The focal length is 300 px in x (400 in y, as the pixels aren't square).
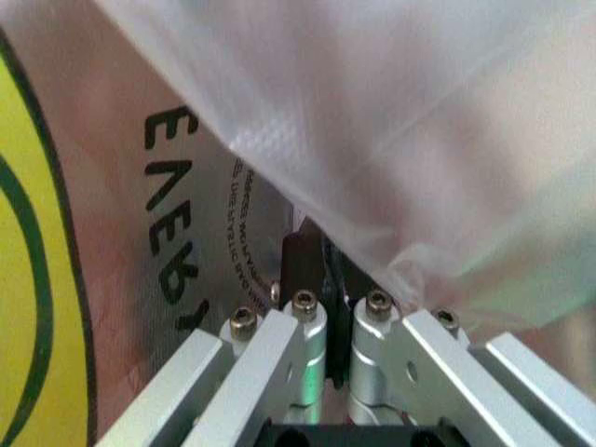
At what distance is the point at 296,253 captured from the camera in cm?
11.5
